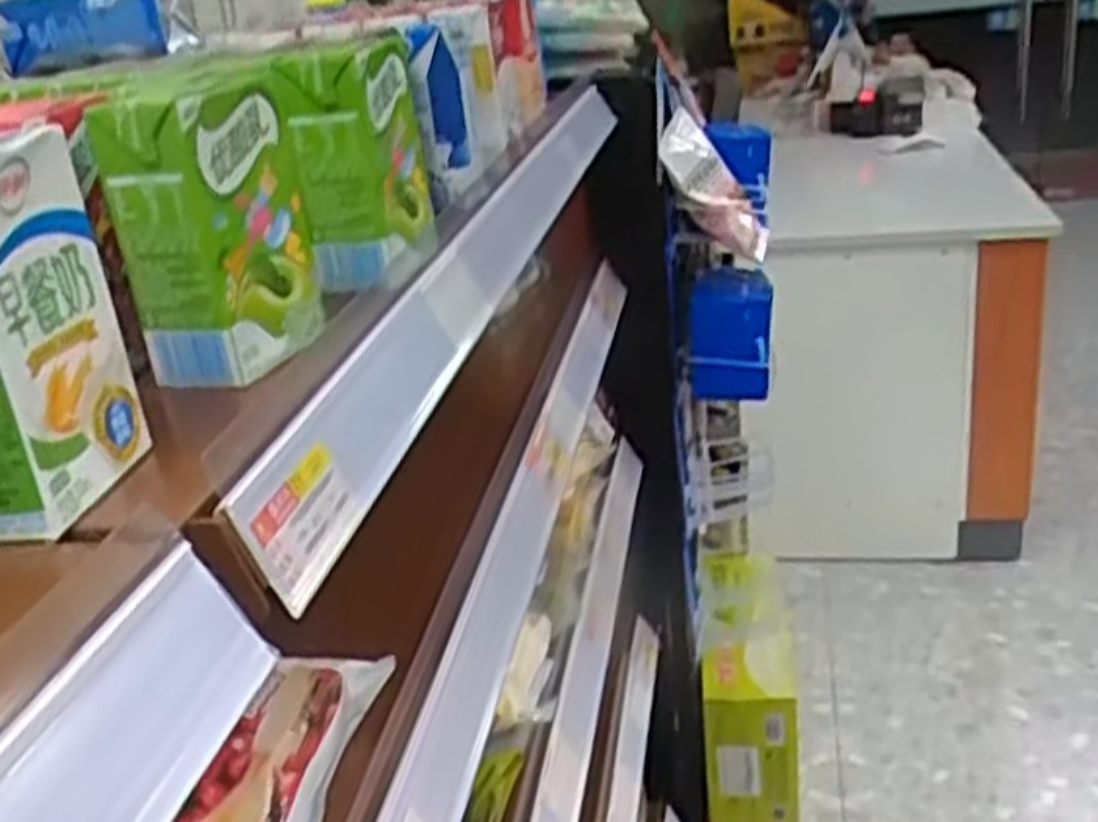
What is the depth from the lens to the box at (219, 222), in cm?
44.9
